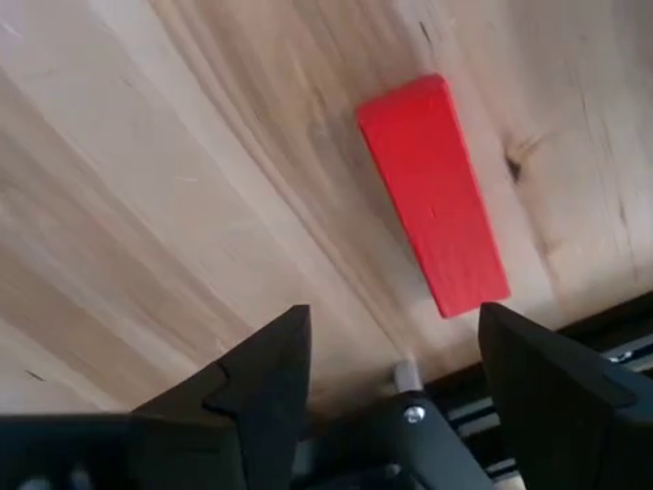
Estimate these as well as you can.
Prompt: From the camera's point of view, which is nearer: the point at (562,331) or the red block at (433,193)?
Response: the red block at (433,193)

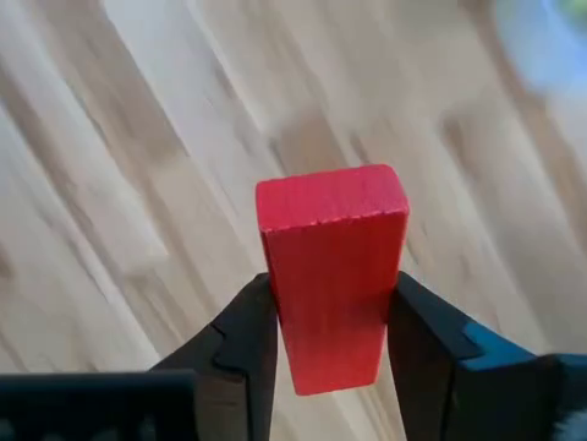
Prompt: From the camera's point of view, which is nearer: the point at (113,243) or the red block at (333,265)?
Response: the red block at (333,265)

